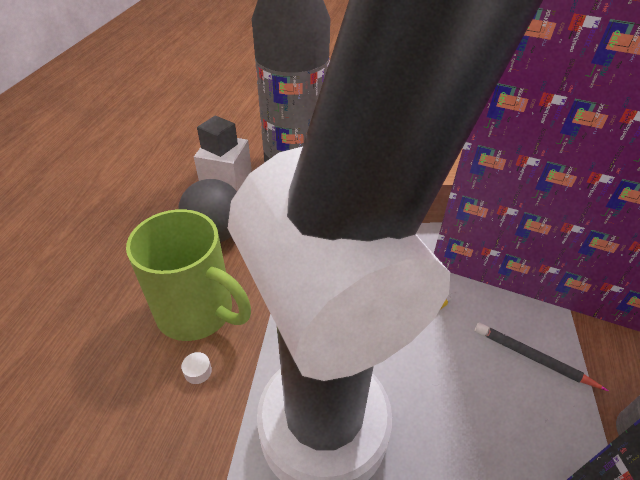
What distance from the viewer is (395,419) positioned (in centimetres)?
36.8

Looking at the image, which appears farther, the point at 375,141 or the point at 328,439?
the point at 328,439

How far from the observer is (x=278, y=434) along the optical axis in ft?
1.064

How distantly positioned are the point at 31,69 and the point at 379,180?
810mm

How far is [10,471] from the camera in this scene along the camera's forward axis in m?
0.339

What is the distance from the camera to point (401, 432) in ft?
1.185

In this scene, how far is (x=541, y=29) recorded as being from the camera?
297mm

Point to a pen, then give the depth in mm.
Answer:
[536, 355], 400 mm

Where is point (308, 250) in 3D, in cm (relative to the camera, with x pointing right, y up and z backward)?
(-0.4, -0.4, -18.1)

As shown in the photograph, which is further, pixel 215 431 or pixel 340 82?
pixel 215 431

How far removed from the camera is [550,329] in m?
0.429

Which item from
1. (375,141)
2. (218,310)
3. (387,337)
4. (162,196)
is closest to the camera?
(375,141)

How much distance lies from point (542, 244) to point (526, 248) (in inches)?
0.56

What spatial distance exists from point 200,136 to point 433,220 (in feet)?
0.909

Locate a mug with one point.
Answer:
[192,287]

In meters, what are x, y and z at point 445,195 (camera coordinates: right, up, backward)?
(0.133, 0.047, -0.497)

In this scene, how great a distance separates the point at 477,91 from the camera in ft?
0.480

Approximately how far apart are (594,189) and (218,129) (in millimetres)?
365

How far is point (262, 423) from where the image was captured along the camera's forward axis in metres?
0.330
